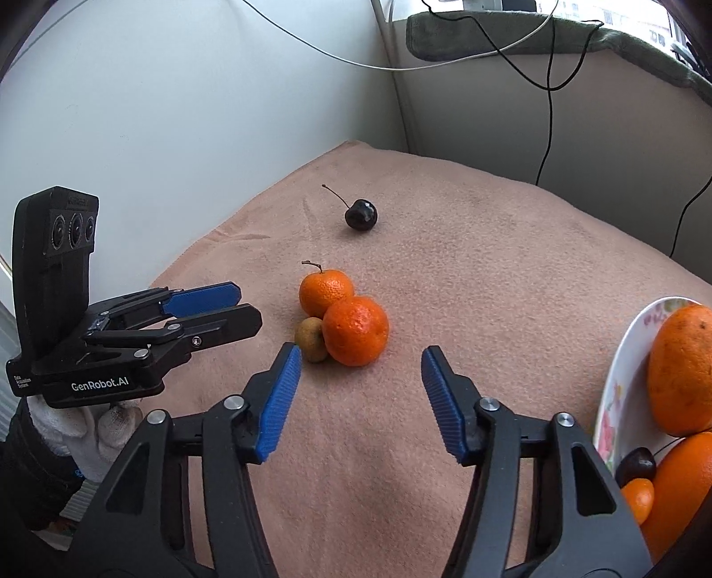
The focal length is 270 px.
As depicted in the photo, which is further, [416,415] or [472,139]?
[472,139]

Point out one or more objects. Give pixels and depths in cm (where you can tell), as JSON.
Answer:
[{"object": "half-hidden brown fruit", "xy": [310, 339], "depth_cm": 16.1}, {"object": "plate", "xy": [623, 356]}]

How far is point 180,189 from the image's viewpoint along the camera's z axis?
0.25 m

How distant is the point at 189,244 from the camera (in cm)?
28.8

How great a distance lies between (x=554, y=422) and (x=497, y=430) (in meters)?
0.02

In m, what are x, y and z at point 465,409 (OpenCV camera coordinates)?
(0.033, 0.040, 0.074)

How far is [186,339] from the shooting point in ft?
0.36

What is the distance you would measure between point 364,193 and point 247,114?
0.581 feet

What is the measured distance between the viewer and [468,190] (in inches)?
9.43

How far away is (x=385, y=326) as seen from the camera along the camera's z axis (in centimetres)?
15.5

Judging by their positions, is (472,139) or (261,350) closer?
(261,350)

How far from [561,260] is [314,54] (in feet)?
1.24

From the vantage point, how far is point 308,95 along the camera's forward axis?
0.31 meters

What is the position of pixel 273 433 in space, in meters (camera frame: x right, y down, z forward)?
(-0.027, 0.047, 0.073)

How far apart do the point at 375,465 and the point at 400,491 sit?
2.0 centimetres

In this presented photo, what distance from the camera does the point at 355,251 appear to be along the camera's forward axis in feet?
0.74

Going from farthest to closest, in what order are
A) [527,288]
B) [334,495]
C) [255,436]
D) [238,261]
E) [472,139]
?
[472,139] > [238,261] > [527,288] > [334,495] > [255,436]

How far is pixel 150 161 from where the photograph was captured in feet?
0.68
